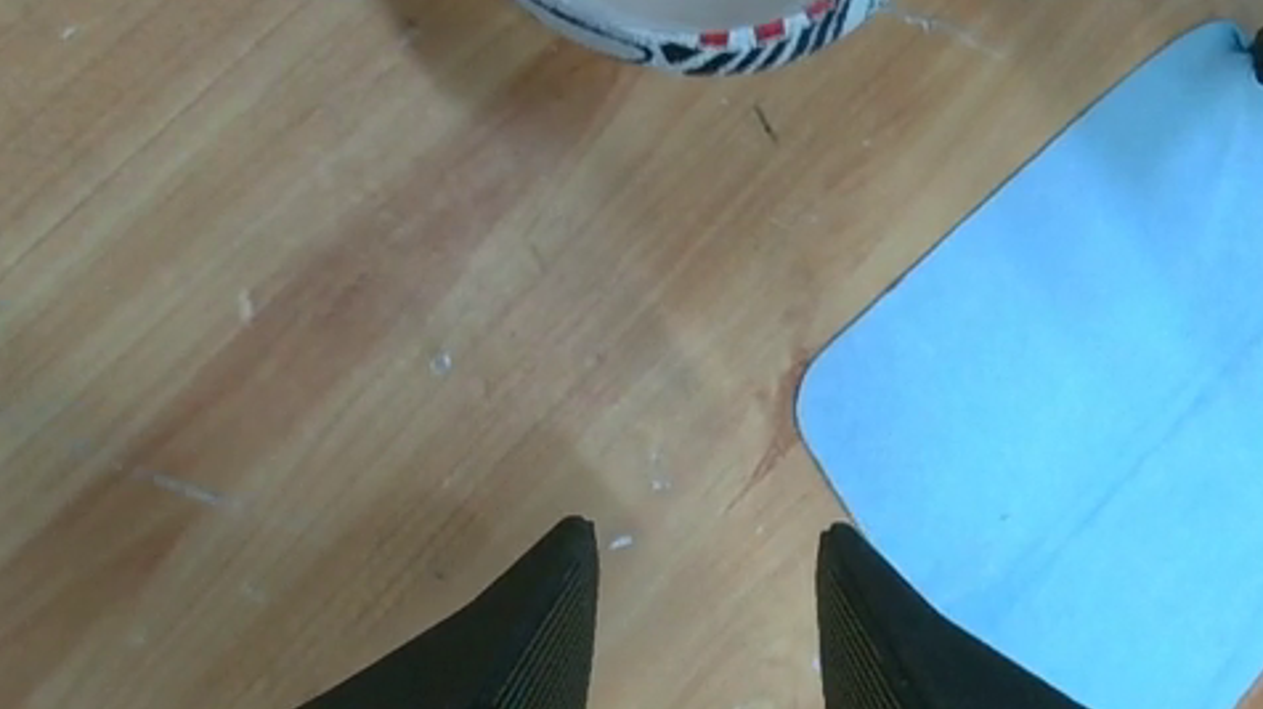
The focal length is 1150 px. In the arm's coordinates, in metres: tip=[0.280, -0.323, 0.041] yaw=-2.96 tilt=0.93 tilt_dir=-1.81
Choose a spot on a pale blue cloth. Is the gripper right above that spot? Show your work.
Pale blue cloth: pixel (1110, 418)
Spot straight below the gripper: (603, 505)
Gap right in the picture ~ 0.109 m
Gap up in the picture ~ 0.012 m
Picture right, in the arm's axes = (cos(yaw), sin(yaw)) = (cos(-2.96), sin(-2.96)) = (-0.984, -0.181)
Picture up, in the arm's axes = (-sin(yaw), cos(yaw)) = (0.181, -0.984)
Move = gap right * picture right + gap up * picture up = 0.109 * (-0.984, -0.181) + 0.012 * (0.181, -0.984) = (-0.105, -0.032) m
New position = tip + move = (0.280, -0.323) + (-0.105, -0.032) = (0.175, -0.355) m
Distance to move = sqrt((-0.105)**2 + (-0.032)**2) = 0.110 m
Lined up (within 0.02 m)? 0.110 >= 0.02, so no
